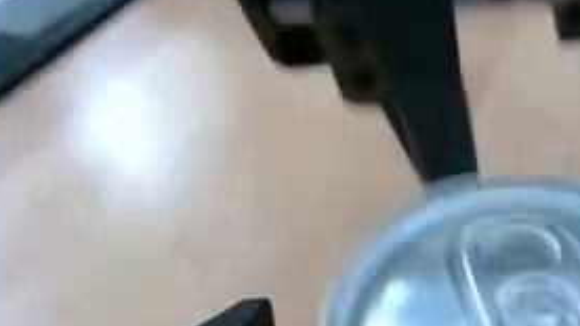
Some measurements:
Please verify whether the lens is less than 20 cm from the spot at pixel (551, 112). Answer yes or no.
No
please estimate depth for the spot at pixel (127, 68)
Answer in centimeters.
Roughly 38.9 cm
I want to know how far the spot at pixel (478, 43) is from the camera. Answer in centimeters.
Roughly 37.0 cm
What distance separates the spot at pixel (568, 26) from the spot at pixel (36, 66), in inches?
Roughly 12.0 in
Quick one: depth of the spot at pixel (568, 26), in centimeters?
Roughly 17.3 cm
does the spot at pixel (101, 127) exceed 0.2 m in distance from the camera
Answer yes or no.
Yes
